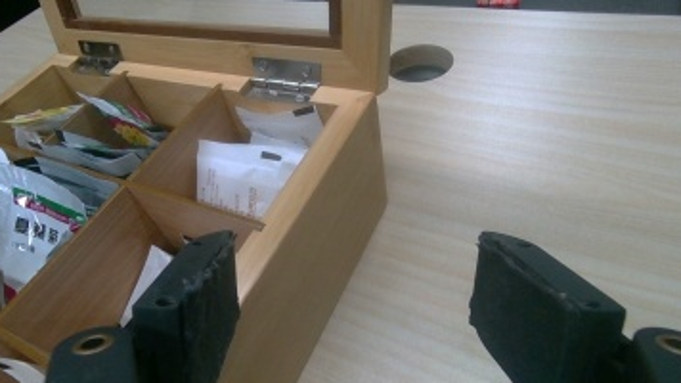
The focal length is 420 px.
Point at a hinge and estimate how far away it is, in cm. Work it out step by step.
Position in the image: (287, 79)
Opposite edges: (284, 98), (287, 62)
Size in the image = √((287 − 284)² + (98 − 62)²) = 36 px
True size ≈ 1.7 cm
Distance = focal length × true size / size in the image = 420 × 1.7 / 36 = 19.8 cm
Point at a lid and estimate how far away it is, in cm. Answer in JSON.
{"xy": [209, 35], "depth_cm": 20.9}
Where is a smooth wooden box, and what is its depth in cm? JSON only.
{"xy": [301, 246], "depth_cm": 15.5}
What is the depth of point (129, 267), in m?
0.183
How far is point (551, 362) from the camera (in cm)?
7.0
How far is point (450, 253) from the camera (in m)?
0.210
